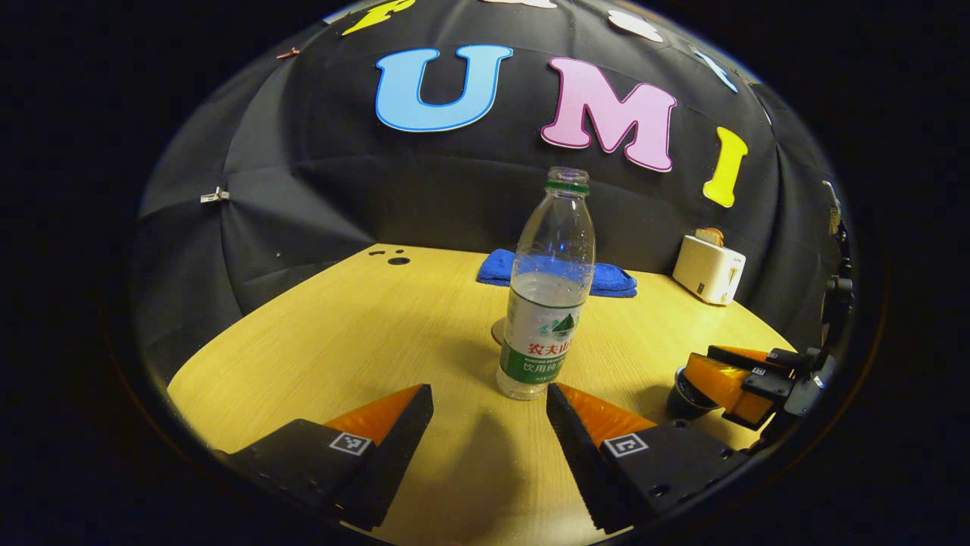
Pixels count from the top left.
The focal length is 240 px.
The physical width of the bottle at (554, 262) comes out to 6 cm.
